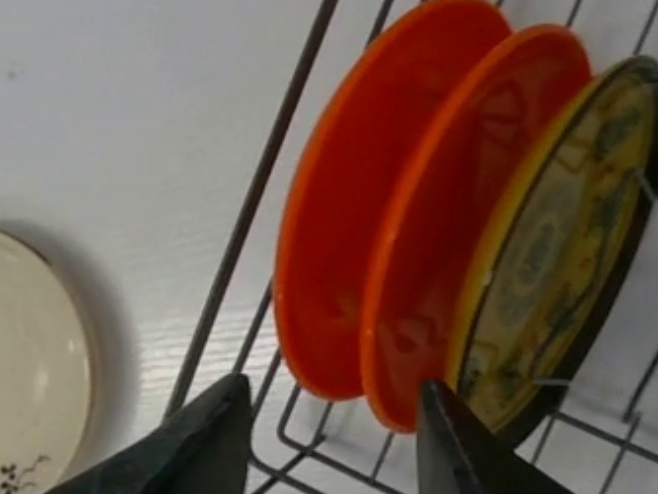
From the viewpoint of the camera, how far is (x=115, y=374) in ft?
1.291

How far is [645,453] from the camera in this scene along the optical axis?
32.1 cm

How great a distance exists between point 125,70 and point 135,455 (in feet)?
1.080

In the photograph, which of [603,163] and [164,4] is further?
[164,4]

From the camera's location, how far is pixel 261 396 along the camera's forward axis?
371mm

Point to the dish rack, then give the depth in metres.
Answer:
[327, 26], 0.373 metres

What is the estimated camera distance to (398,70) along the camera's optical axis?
0.227 m

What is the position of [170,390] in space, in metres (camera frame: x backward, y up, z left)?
(-0.386, -0.071, 0.078)

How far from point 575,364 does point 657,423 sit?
0.143 feet

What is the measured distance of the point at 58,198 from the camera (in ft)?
1.334

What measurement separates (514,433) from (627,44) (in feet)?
0.572

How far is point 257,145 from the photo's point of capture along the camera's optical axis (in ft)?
1.249

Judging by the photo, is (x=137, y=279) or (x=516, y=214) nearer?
(x=516, y=214)

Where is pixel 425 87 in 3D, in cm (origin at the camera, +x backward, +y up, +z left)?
(-23.5, 4.7, -2.9)

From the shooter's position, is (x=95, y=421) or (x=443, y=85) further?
(x=95, y=421)

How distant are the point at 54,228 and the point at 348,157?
9.35 inches

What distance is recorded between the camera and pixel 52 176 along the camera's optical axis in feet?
1.339

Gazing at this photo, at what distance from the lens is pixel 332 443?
36.3 cm
